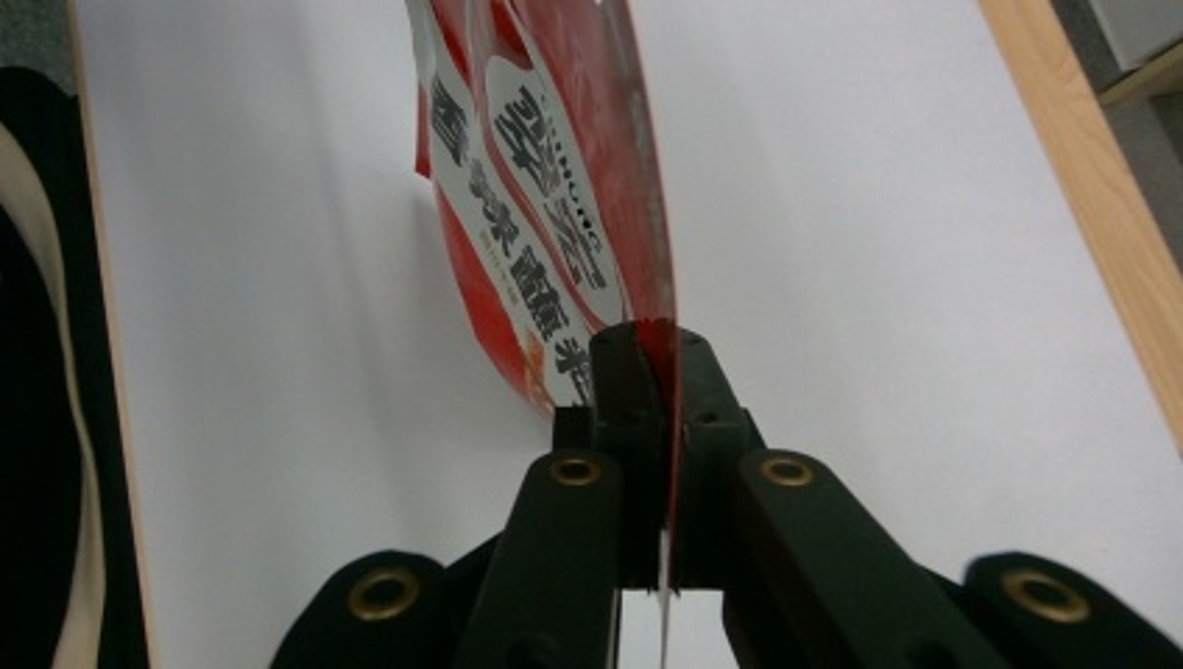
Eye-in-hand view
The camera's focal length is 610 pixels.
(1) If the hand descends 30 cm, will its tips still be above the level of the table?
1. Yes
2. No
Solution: 2
